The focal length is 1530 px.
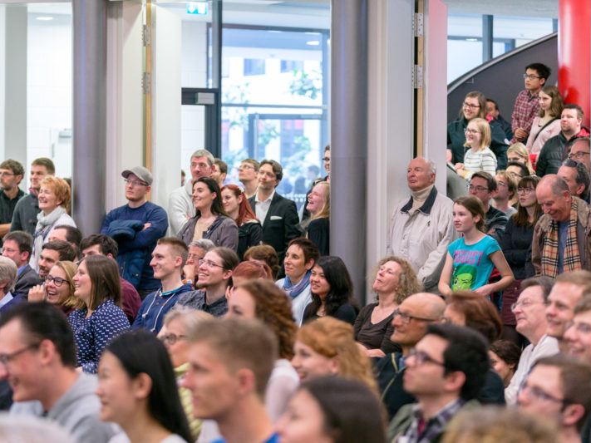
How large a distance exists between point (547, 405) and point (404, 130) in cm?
631

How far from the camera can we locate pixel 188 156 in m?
19.4

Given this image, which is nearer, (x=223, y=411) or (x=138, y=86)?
(x=223, y=411)

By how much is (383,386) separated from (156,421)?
2207 mm

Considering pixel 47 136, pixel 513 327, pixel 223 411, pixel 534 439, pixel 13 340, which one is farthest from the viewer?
pixel 47 136

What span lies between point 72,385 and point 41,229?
6.52 m

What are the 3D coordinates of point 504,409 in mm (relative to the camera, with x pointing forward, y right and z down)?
(2979, 407, 365)

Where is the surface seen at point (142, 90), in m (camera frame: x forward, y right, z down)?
(12.01, -1.20, -1.03)

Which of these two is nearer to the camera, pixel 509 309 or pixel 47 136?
pixel 509 309

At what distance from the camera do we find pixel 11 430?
10.2ft

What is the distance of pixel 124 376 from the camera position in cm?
443

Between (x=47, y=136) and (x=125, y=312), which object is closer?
(x=125, y=312)

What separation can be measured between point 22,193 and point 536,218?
5327mm

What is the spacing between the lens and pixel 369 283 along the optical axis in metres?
9.97

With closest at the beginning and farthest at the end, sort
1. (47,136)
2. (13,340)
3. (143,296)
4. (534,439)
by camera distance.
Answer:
1. (534,439)
2. (13,340)
3. (143,296)
4. (47,136)

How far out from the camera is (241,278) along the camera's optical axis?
8486 millimetres

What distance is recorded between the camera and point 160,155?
40.1ft

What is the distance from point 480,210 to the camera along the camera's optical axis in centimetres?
936

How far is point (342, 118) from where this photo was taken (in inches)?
411

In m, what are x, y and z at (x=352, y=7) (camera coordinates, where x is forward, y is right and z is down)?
(10.38, 0.38, -1.45)

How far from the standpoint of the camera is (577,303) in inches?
230

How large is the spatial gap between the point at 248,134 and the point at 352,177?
11.7 metres

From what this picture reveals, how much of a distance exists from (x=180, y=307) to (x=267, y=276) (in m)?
0.57
